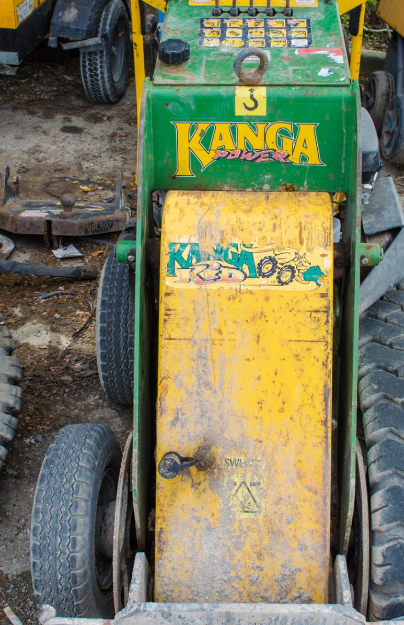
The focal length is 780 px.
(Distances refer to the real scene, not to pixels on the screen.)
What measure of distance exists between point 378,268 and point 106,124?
4075 mm

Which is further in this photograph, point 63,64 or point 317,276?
point 63,64

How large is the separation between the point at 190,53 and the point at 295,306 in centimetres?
105

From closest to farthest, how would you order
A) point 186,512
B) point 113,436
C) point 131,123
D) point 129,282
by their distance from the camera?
1. point 186,512
2. point 113,436
3. point 129,282
4. point 131,123

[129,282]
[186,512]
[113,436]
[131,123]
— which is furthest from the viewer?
[131,123]

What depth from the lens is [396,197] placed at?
3422mm

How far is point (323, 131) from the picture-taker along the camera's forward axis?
265 centimetres

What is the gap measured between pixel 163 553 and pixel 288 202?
1.21m

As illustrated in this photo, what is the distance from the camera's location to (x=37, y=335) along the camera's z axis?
14.4 feet

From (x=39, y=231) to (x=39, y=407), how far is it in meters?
1.40

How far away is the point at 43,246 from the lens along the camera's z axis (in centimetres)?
512

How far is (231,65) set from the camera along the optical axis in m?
2.76

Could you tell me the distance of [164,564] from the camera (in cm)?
245

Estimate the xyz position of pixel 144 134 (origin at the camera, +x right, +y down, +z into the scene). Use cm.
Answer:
(-20, -61, 265)

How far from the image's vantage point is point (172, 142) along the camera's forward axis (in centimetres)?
269

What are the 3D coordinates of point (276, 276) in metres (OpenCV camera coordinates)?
(0.24, -0.12, 2.51)

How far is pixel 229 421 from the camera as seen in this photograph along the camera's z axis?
248 cm

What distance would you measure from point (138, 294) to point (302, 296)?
527 millimetres

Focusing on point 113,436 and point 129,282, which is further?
point 129,282

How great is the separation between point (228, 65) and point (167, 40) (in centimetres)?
27

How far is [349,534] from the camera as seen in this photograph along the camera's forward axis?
256 centimetres

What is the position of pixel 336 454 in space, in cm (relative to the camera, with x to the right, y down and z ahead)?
(47, 50, 274)

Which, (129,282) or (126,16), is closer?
(129,282)
